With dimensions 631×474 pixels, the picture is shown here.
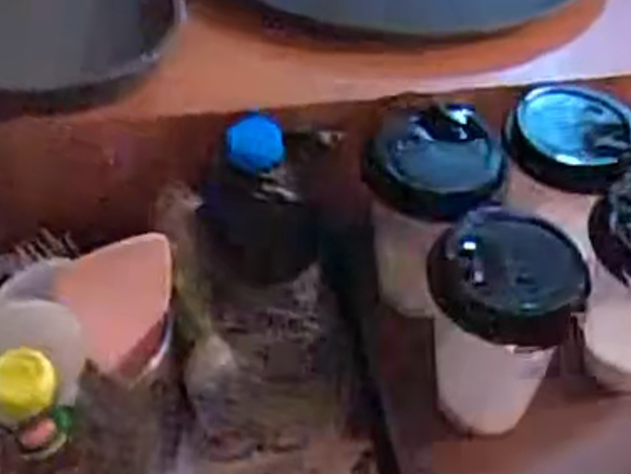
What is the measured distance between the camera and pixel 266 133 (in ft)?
2.063

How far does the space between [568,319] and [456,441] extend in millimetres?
121

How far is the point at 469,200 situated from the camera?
62.8 cm

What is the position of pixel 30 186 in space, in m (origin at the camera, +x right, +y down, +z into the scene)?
(-0.170, -0.031, 0.660)

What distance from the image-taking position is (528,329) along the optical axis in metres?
0.581

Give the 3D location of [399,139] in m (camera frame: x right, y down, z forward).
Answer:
(0.051, -0.058, 0.645)

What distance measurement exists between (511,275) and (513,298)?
0.012m

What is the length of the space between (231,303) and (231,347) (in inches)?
1.24

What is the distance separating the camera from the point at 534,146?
2.128 feet

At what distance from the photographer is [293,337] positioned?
0.706 m

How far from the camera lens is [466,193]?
2.055 ft

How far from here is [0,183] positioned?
657 mm

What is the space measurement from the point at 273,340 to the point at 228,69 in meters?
0.177

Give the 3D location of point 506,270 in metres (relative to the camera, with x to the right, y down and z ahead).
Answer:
(0.103, 0.018, 0.581)

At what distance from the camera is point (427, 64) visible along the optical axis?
690mm

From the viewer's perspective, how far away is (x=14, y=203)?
66.8cm
